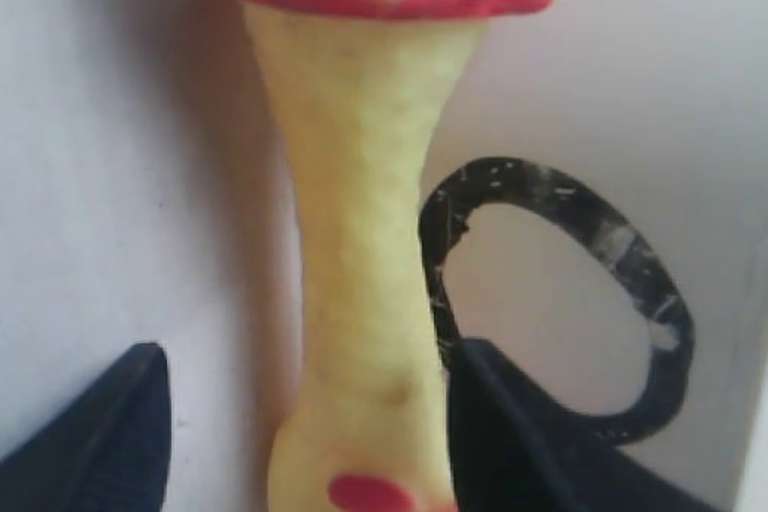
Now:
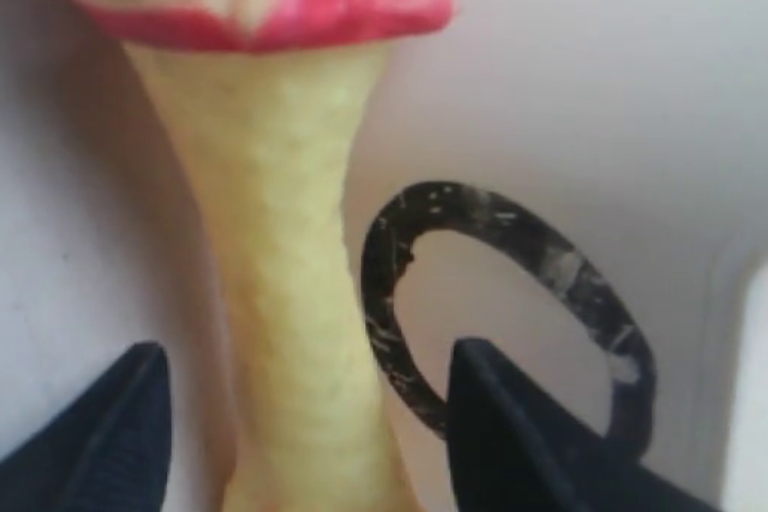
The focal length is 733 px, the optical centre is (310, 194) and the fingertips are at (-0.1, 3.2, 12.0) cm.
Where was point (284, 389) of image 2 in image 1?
[356, 336]
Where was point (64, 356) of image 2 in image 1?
[154, 296]
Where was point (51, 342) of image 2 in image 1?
[144, 283]
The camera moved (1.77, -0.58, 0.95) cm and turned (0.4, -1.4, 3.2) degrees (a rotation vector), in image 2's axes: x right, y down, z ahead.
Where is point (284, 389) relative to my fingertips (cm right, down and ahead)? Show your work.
Match in image 1: (356, 336)
Lens distortion: small
Without the rotation = (356, 336) rotated by (-0.4, 1.4, -3.2) degrees = (382, 338)
Parallax in x = 382 - 284 = 98 px
Pixels from centre = 382 - 310 = 72 px
Depth = (focal length * move right - pixels from centre * move ahead) / parallax = (733 * 1.77 - 72 * 0.95) / 98 = (1297.41 - 68.4) / 98 = 1229.01 / 98 = 12.5 cm
Right of the camera = (x - centre x) * depth / focal length = (284 - 310) * 12.5 / 733 = -0.4 cm
Down from the camera = (y - centre y) * depth / focal length = (389 - 194) * 12.5 / 733 = 3.3 cm
From the fingertips = (right, down, depth) - fingertips = (-0.4, 3.3, 12.5) - (-0.1, 3.2, 12.0) = (-0.3, 0.1, 0.5) cm
Between the fingers? maybe
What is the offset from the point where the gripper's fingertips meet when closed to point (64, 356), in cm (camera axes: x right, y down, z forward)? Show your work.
Match in image 1: (154, 296)
Lens distortion: small
Without the rotation = (154, 296) rotated by (-0.4, 1.4, -3.2) degrees = (179, 309)
Parallax in x = 179 - 64 = 115 px
Pixels from centre = 179 - 310 = -131 px
Depth = (focal length * move right - pixels from centre * move ahead) / parallax = (733 * 1.77 - (-131) * 0.95) / 115 = (1297.41 - (-124.45)) / 115 = 1421.86 / 115 = 12.4 cm
Right of the camera = (x - centre x) * depth / focal length = (64 - 310) * 12.4 / 733 = -4.2 cm
Down from the camera = (y - centre y) * depth / focal length = (356 - 194) * 12.4 / 733 = 2.7 cm
From the fingertips = (right, down, depth) - fingertips = (-4.2, 2.7, 12.4) - (-0.1, 3.2, 12.0) = (-4.1, -0.5, 0.4) cm
Between the fingers? maybe
